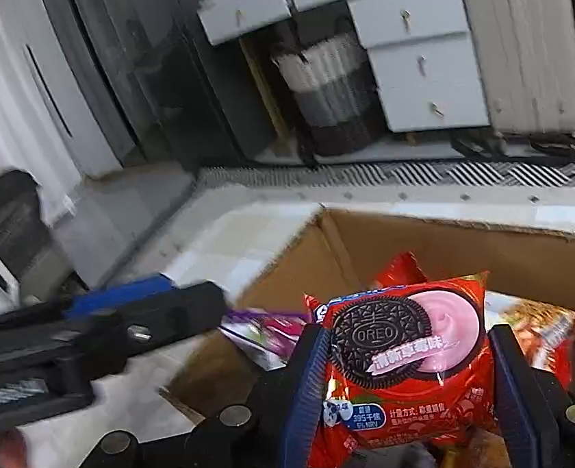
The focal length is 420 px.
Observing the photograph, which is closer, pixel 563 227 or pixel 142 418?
pixel 563 227

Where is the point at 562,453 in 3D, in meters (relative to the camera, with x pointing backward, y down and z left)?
(-0.060, 0.044, -0.050)

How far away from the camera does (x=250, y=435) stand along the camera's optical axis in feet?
0.26

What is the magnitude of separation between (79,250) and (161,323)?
108.32 inches

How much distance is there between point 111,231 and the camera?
2572 millimetres

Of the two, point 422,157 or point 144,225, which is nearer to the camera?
point 422,157

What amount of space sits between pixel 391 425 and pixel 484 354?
3.4cm

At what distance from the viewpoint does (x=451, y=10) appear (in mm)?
1141

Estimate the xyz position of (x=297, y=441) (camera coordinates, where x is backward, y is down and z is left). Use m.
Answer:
(-0.084, 0.045, 0.000)

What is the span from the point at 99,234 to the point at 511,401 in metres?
2.87

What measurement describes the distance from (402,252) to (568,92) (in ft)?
4.00

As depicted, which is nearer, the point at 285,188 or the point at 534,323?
the point at 534,323

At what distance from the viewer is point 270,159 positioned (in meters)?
2.17

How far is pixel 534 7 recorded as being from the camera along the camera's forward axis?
956mm

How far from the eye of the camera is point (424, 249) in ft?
0.81

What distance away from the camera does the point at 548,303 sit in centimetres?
20.5

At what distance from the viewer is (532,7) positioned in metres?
0.96

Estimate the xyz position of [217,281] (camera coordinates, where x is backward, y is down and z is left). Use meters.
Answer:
(-0.500, 0.055, 0.086)

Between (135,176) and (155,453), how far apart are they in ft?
10.97

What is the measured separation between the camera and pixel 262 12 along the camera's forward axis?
1.56 meters

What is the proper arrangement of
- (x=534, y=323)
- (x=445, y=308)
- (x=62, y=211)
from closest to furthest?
1. (x=445, y=308)
2. (x=534, y=323)
3. (x=62, y=211)

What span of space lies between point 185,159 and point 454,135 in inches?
67.66

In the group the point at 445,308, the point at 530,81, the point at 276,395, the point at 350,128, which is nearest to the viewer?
the point at 276,395
